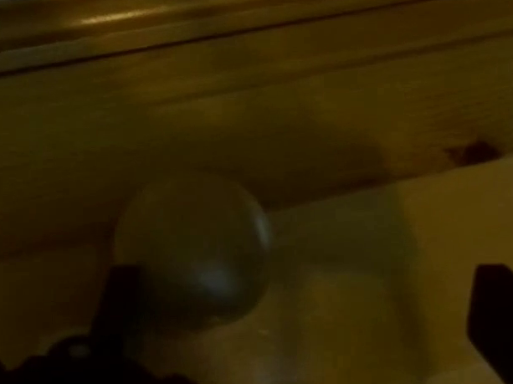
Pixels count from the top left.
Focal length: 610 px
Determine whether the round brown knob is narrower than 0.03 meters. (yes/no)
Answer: no
